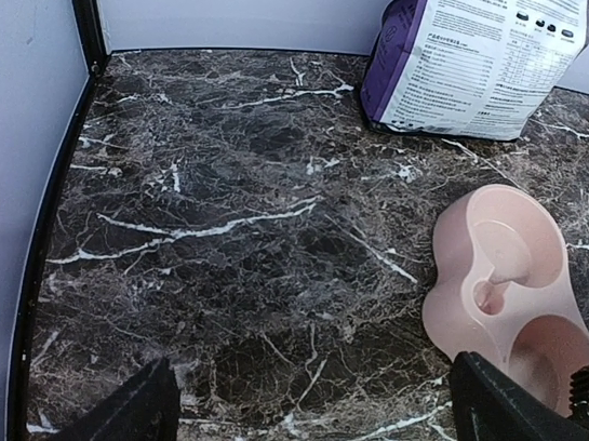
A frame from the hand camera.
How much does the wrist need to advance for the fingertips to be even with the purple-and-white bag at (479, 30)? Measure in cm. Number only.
32.1
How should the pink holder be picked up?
Grip it by the rim of one of its round openings and lift it straight up.
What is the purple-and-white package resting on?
The dark marble-patterned surface
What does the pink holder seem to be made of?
Smooth plastic
